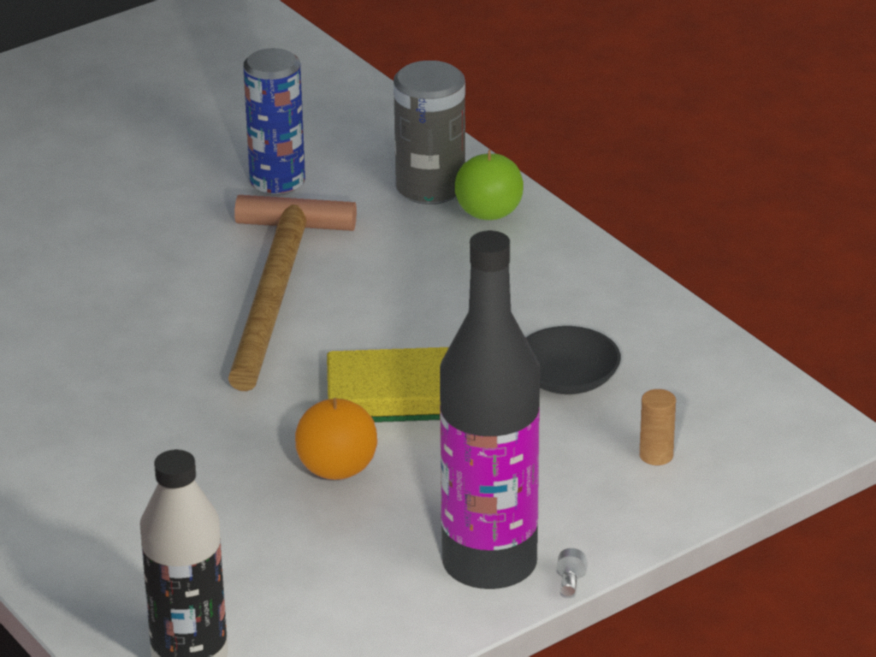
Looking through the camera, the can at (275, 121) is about 9 ft away.
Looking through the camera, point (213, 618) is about 7 ft away.
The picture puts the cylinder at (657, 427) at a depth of 8 ft.
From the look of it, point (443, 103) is 9 ft from the camera.
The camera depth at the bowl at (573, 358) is 8 ft.
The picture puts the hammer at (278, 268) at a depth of 8 ft.
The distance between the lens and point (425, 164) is 9 ft.
